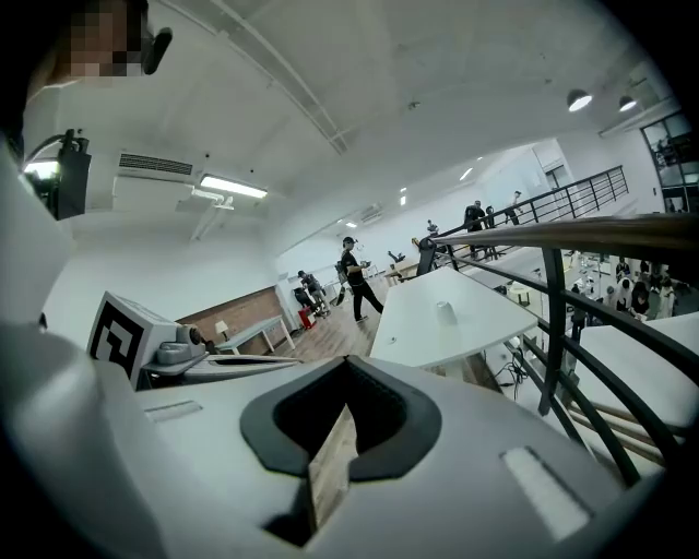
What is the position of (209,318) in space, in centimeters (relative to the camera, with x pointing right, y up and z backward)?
(-251.2, -74.9, -241.2)

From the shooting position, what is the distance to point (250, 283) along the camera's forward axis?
3.345 m

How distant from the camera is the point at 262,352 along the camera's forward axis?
3.166m

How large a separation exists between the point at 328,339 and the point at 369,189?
3025mm

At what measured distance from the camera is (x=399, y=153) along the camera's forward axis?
103.96 inches

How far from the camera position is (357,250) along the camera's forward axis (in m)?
5.696

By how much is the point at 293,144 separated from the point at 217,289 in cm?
294.2

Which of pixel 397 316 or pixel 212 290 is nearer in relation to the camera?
pixel 397 316

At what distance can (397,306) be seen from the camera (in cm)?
104.0

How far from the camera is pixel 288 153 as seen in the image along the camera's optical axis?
2.415m

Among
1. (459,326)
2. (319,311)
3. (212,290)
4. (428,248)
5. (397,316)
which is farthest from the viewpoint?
(319,311)

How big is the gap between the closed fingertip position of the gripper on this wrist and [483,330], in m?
0.563

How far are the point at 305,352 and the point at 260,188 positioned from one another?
9.582ft

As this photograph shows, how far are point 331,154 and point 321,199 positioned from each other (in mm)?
978

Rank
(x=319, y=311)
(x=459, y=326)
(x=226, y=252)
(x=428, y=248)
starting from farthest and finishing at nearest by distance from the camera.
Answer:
(x=319, y=311), (x=226, y=252), (x=428, y=248), (x=459, y=326)

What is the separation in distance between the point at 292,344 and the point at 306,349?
40.9 centimetres

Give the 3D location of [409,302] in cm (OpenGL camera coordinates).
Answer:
(38.8, -16.7, -100.8)

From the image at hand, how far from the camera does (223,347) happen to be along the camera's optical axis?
2088 mm

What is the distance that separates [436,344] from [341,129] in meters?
3.389

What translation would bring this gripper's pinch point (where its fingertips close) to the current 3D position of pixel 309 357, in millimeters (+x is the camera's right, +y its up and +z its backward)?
(-632, -1287, -2428)

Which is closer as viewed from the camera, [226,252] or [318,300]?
[226,252]

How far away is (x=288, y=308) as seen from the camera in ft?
13.427

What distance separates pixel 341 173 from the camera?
9.993ft

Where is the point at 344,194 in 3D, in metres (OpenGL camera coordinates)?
(-0.074, 1.675, -3.154)

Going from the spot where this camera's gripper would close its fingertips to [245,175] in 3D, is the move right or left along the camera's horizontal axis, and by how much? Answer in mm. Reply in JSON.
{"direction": "left", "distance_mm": 1789}

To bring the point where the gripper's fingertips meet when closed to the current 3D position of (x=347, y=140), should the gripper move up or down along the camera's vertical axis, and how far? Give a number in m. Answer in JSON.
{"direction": "up", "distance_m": 2.789}

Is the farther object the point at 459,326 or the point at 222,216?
the point at 222,216
